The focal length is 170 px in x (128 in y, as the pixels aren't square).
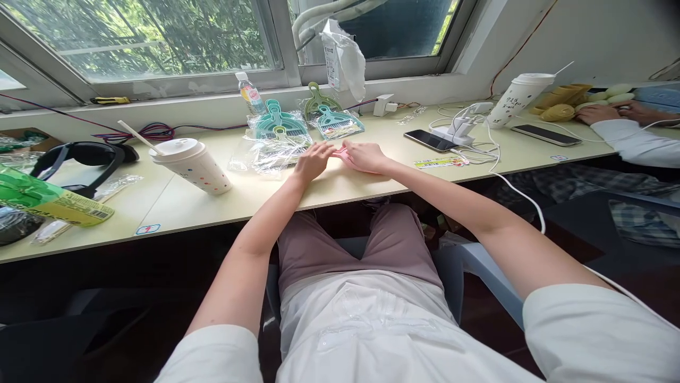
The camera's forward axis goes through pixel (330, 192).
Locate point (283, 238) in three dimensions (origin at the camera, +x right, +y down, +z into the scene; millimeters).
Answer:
(-149, 193, 531)

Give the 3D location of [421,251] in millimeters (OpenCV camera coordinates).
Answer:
(248, 213, 463)

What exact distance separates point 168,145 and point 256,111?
39.6 cm

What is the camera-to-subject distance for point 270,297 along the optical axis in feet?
1.366

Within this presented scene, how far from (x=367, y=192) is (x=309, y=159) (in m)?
0.170

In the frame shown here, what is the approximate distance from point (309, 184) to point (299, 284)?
308 millimetres

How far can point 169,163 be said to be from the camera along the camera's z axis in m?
0.295

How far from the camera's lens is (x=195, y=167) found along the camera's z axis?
323mm

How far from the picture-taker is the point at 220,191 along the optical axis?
1.313 feet

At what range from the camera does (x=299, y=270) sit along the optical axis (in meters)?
0.428

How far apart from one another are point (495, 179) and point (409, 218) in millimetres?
713

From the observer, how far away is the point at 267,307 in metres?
0.409

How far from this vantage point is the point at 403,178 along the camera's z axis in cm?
30.6

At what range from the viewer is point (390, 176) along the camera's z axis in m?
0.317

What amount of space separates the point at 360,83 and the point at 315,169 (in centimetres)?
50.8

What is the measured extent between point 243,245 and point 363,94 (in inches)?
29.13

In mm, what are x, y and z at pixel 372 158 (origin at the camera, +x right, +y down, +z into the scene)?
(86, -90, 344)

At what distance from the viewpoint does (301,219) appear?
1.965 ft
